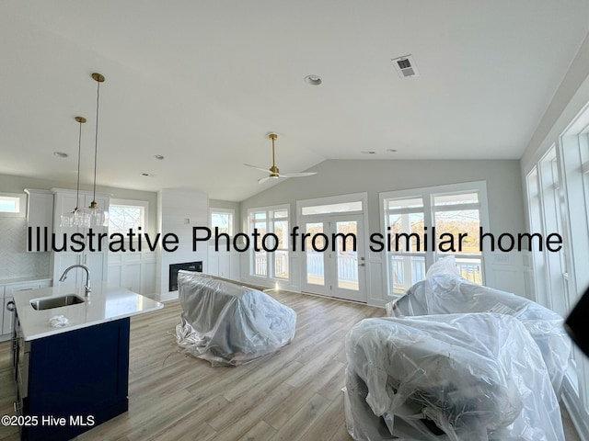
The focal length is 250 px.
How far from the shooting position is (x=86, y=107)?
305 centimetres

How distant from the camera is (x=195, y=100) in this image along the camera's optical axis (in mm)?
3275

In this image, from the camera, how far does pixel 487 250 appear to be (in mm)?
4070

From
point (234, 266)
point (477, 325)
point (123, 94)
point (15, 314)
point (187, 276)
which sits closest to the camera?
point (477, 325)

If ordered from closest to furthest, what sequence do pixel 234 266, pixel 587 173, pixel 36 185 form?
pixel 587 173 < pixel 36 185 < pixel 234 266

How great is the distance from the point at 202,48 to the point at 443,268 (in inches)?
137

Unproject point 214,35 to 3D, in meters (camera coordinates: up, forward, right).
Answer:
(1.43, 1.96, -0.61)

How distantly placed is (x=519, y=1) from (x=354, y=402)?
2.47m

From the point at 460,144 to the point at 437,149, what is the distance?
1.24ft

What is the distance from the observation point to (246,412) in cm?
216

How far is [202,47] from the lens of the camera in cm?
213

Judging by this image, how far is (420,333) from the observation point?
55.1 inches

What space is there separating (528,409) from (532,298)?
2987 millimetres

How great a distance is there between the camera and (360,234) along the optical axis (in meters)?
5.36

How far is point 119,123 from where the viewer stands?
134 inches

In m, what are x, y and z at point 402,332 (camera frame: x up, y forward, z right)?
(-0.62, 1.41, 0.60)

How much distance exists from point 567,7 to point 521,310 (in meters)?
1.94

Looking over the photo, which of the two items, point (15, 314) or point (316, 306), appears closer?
point (15, 314)

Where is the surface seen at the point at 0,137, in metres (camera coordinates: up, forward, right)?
(1.08, 3.30, -3.81)

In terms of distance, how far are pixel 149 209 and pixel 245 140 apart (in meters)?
3.11

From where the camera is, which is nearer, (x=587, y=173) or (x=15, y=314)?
(x=587, y=173)

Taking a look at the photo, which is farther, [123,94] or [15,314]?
[123,94]

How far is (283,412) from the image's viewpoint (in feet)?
7.15
